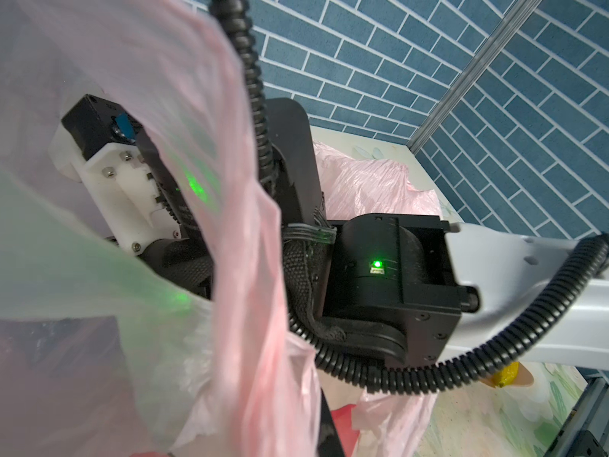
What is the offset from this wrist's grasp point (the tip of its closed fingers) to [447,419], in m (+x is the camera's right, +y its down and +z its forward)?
(0.196, 0.185, 0.239)

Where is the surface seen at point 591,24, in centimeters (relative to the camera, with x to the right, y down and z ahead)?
(60.4, -39.9, 56.8)

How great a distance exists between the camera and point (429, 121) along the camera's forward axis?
0.836 m

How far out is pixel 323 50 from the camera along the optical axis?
1.835 ft

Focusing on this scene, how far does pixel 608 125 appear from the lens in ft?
1.753

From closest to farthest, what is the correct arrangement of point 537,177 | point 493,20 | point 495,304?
1. point 495,304
2. point 537,177
3. point 493,20

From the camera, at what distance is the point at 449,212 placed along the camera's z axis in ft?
2.317

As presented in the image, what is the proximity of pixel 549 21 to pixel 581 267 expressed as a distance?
83.3 cm

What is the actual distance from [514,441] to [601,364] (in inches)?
15.57

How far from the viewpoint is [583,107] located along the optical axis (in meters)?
0.566

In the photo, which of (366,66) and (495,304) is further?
(366,66)

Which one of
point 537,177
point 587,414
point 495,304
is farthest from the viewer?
point 537,177

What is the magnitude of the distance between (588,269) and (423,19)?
0.686m

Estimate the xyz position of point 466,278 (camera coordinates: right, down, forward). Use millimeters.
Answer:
(65, 19, 100)

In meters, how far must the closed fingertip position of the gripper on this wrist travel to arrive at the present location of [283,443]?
0.027

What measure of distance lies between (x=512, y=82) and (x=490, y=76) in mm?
61

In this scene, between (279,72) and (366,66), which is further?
(366,66)

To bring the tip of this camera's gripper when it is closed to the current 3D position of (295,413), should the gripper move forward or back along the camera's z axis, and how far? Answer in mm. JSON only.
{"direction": "back", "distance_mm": 17}

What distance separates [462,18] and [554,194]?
17.30 inches

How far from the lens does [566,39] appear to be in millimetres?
595

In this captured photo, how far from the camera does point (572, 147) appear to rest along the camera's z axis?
1.891 ft

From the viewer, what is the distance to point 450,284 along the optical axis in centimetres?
9.9

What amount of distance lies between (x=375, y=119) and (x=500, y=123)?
1.057ft

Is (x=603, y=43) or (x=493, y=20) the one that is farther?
(x=493, y=20)

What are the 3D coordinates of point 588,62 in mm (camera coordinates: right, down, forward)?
(604, -327, 567)

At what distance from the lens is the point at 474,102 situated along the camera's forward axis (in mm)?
743

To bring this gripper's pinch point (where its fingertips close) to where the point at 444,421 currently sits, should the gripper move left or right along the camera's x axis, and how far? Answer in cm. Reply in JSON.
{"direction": "right", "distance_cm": 18.9}
